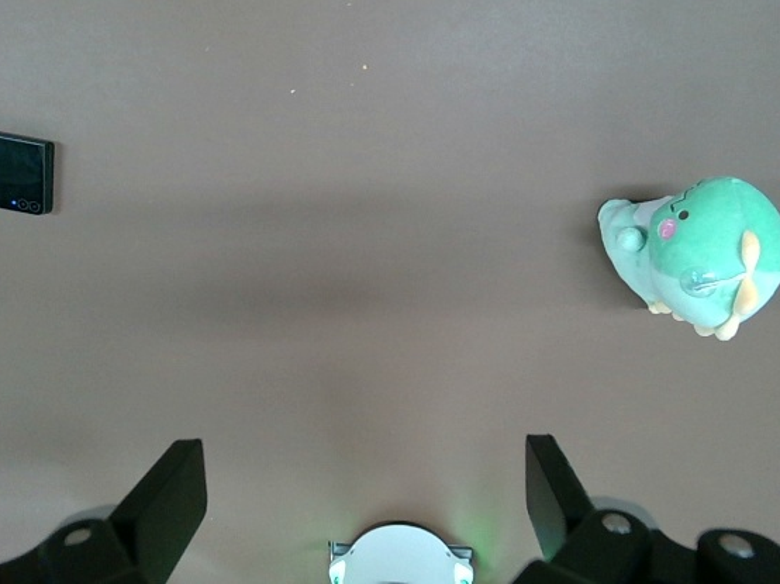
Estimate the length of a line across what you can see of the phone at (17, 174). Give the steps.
Actual size ≈ 8.6 cm
Edges: (17, 135), (17, 211)
Apparent size = 211 − 135 = 76 px
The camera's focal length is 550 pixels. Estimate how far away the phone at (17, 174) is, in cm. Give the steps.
Distance = focal length × actual size ÷ apparent size = 550 × 8.6 ÷ 76 = 62.2 cm
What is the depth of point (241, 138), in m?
0.590
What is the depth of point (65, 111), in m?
0.593
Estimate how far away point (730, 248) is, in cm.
41.2
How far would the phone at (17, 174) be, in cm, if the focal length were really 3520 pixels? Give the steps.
Distance = focal length × actual size ÷ apparent size = 3520 × 8.6 ÷ 76 = 398.3 cm
